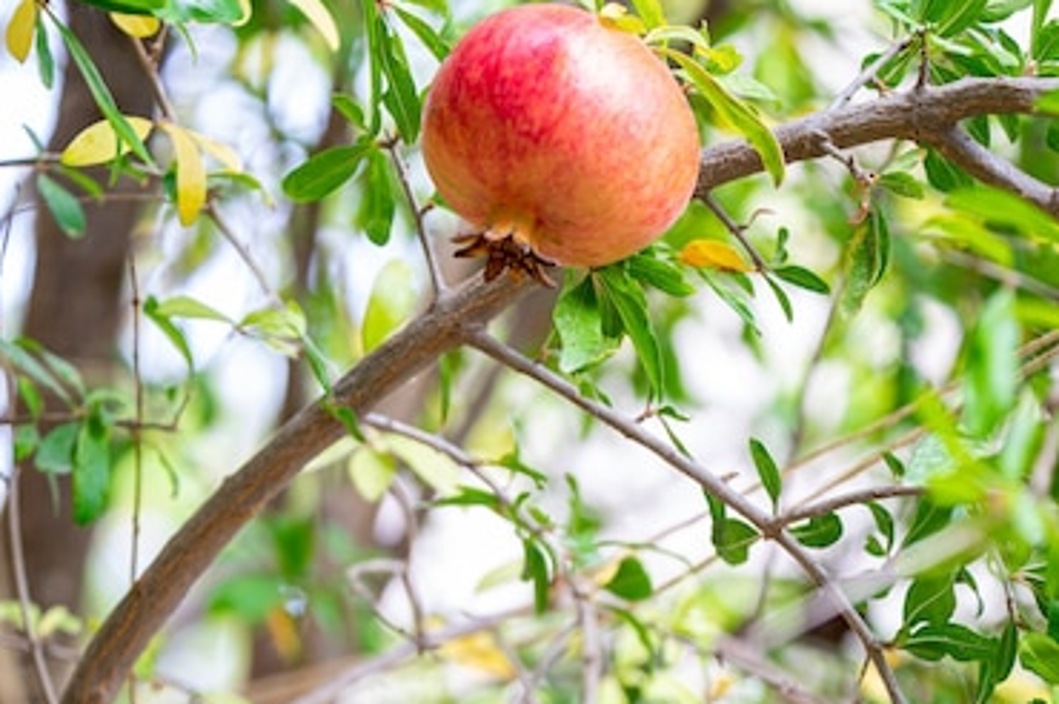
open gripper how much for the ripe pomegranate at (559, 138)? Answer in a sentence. To grasp the ripe pomegranate at (559, 138), the gripper must open about 84 mm.
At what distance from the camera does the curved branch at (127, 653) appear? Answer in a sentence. The distance from the camera to the curved branch at (127, 653) is 1023 mm.
